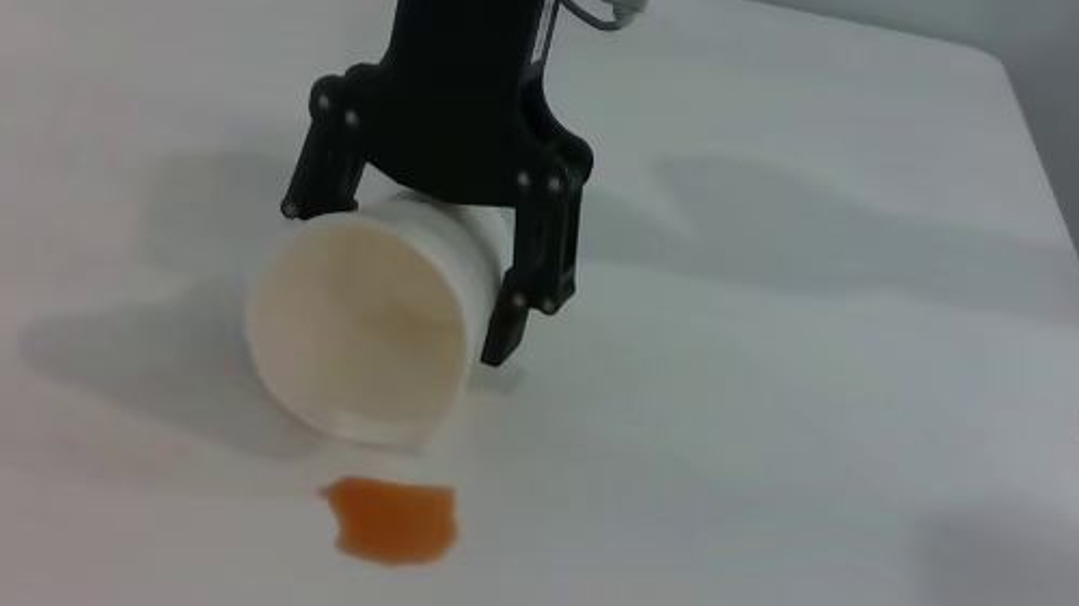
Measured in real life, the narrower of the cup and the stain is the stain.
The direction the cup must move sideways to be horizontally centred in the image is right.
Considering only the image's vertical axis, the way the cup lies from the stain is up.
